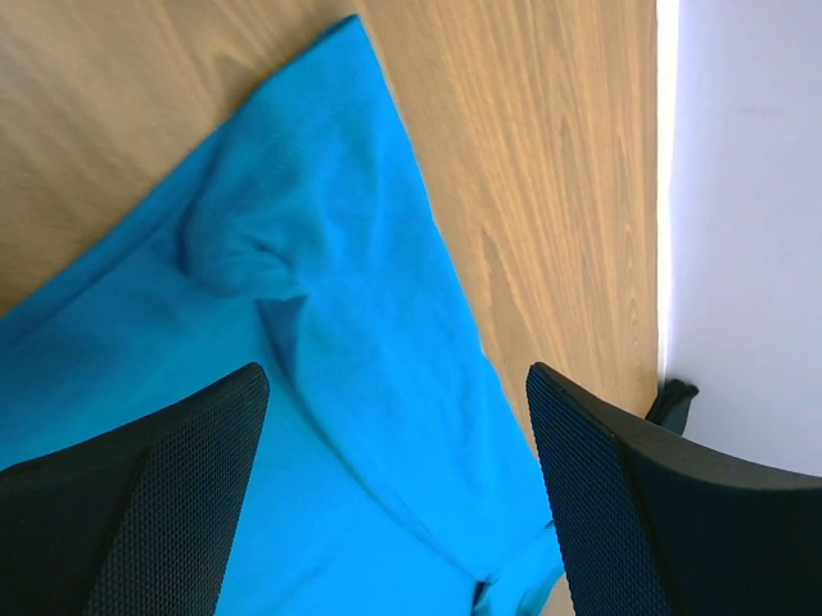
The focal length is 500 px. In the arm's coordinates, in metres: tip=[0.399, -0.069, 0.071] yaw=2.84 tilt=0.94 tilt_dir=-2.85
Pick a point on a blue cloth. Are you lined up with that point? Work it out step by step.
Blue cloth: pixel (287, 250)
Where the gripper would land if it went straight down: (279, 316)
Offset right in the picture: about 0.005 m
Offset up in the picture: about 0.024 m
Picture right, in the arm's axes = (cos(yaw), sin(yaw)) = (cos(2.84), sin(2.84)) = (-0.955, 0.297)
Picture up, in the arm's axes = (-sin(yaw), cos(yaw)) = (-0.297, -0.955)
Move = offset right * picture right + offset up * picture up = 0.005 * (-0.955, 0.297) + 0.024 * (-0.297, -0.955) = (-0.012, -0.021) m
Goal = tip + move = (0.399, -0.069) + (-0.012, -0.021) = (0.387, -0.090) m
Distance to move = sqrt((-0.012)^2 + (-0.021)^2) = 0.024 m
Lined up (within 0.02 m)? 0.024 >= 0.02, so no
